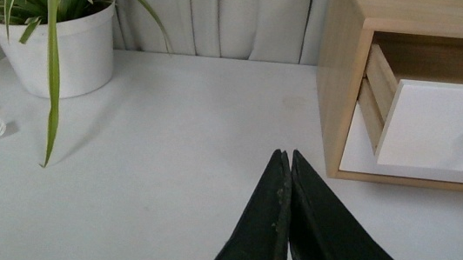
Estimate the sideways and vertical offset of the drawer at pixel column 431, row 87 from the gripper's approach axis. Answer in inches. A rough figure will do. right by 5in, then down by 2in
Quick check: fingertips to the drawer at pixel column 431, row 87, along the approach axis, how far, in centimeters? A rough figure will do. ~13cm
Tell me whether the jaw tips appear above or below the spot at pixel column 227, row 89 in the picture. below
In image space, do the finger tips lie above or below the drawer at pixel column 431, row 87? below
